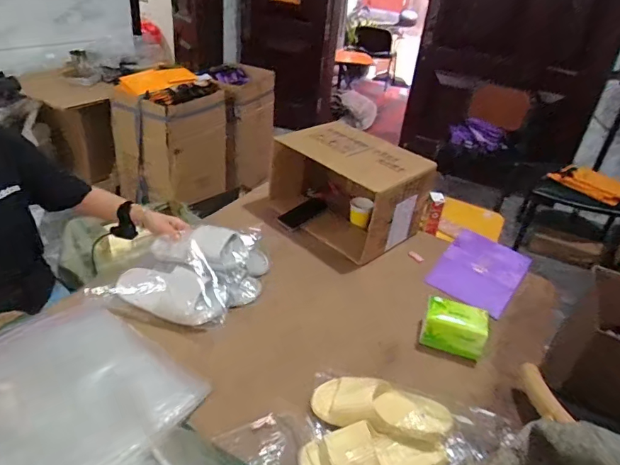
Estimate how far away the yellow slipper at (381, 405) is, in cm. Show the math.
Opposite edges: (310, 399), (452, 415)
Real size across the view ≈ 25.7 cm
Size in pixels = √((452 − 310)² + (415 − 399)²) = 143 px
Focal length ≈ 440 px
Depth = focal length × real size ÷ size in pixels = 440 × 25.7 ÷ 143 = 79.1 cm
